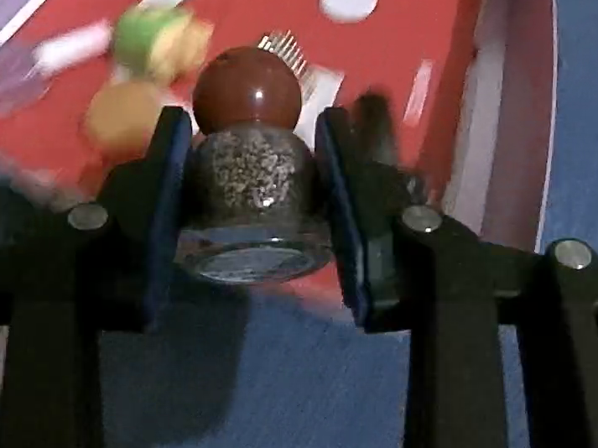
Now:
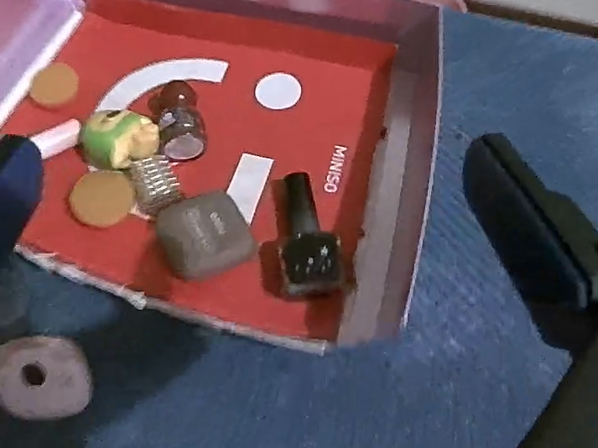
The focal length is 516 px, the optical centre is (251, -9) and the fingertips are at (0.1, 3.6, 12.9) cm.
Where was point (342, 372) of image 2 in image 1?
[404, 357]
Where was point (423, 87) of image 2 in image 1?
[519, 3]
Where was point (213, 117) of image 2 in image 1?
[273, 26]
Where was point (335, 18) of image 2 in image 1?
out of view
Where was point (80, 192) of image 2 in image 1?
[102, 104]
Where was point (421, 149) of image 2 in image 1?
[525, 69]
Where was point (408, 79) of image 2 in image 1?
out of view
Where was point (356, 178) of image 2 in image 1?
[444, 101]
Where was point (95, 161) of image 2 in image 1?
[124, 60]
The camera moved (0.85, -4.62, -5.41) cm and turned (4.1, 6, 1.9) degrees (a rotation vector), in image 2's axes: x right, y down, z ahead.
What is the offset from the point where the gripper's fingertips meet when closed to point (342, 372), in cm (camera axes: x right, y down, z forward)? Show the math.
Same point in image 1: (404, 357)
Lens distortion: too large to triangulate
Estimated depth ≈ 20.9 cm
Right of the camera ≈ 4.7 cm
Down from the camera ≈ 19.6 cm
From the fingertips = (right, down, depth) − fingertips = (4.7, 19.6, 20.9) − (0.1, 3.6, 12.9) = (4.6, 16.0, 8.0) cm
If I closed now, would that point be between the fingertips? no
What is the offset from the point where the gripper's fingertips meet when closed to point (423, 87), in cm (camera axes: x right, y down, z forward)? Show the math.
Same point in image 1: (519, 3)
Lens distortion: too large to triangulate
Estimated depth ≈ 31.1 cm
Right of the camera ≈ 10.9 cm
Down from the camera ≈ 6.1 cm
From the fingertips = (right, down, depth) − fingertips = (10.9, 6.1, 31.1) − (0.1, 3.6, 12.9) = (10.8, 2.5, 18.2) cm
If I closed now, would that point be between the fingertips? no
